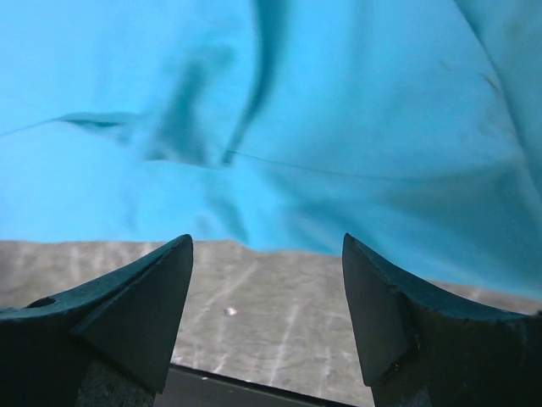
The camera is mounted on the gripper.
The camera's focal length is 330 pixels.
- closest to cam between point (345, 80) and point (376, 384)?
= point (376, 384)
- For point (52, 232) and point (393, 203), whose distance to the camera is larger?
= point (52, 232)
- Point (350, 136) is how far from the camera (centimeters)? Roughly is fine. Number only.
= 17
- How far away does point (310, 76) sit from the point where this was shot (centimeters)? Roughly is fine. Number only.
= 17
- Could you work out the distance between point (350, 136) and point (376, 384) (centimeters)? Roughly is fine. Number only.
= 11
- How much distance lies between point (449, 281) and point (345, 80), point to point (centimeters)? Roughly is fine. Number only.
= 12
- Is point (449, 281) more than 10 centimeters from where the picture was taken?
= Yes.
